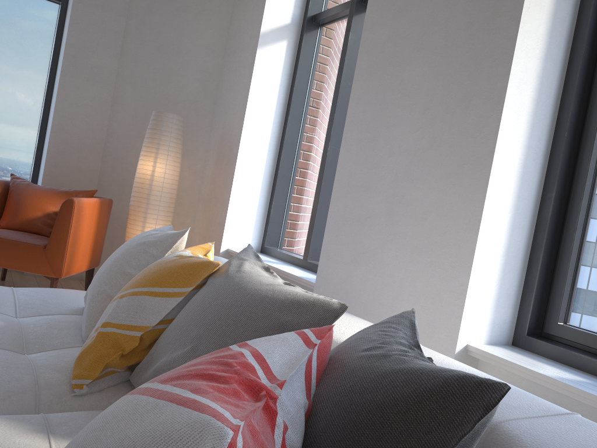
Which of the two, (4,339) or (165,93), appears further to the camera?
(165,93)

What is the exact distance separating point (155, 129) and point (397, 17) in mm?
2185

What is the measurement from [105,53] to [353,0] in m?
2.35

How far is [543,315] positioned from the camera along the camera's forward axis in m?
2.16

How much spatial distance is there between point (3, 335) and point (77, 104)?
3.33 metres

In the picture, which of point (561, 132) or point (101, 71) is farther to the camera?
point (101, 71)

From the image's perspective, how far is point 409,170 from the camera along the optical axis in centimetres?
233

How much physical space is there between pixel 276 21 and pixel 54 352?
10.1ft

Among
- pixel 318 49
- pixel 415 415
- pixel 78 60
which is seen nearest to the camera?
pixel 415 415

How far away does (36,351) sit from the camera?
163cm

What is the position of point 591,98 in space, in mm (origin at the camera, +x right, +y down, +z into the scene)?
(1194, -510, 2107)

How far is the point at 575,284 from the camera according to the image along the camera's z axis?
2100mm

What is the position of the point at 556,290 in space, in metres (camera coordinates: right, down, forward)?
(1.06, 0.27, 2.12)

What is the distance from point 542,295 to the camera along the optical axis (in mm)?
2142

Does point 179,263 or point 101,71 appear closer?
point 179,263

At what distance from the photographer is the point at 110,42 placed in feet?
15.1

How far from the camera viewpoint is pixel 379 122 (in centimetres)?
256

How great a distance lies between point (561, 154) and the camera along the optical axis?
210cm

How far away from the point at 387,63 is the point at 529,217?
3.37 ft

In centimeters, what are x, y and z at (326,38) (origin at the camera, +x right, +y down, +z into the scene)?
(21, -142, 397)

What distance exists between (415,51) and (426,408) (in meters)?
2.11

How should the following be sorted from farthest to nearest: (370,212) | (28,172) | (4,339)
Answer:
1. (28,172)
2. (370,212)
3. (4,339)

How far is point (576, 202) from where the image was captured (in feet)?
6.88
